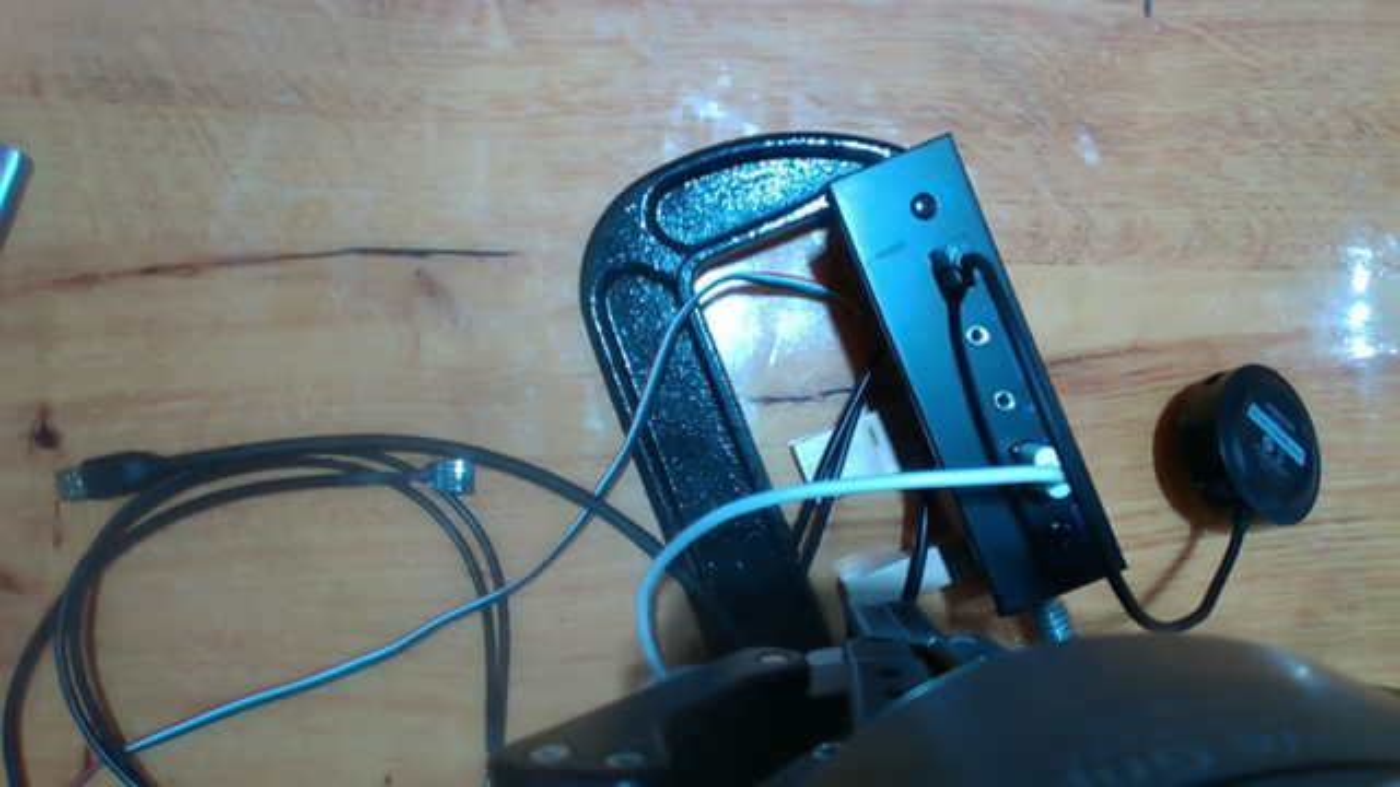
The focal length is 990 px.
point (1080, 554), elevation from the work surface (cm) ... 8
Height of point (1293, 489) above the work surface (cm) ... 3
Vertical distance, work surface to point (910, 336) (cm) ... 8
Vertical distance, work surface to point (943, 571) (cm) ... 2
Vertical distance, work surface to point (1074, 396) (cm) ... 0
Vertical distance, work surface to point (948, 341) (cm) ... 8
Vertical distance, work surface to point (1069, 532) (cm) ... 8
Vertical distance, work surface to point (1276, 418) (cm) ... 3
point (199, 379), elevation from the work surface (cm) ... 0
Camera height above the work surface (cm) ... 39
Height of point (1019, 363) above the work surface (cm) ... 8
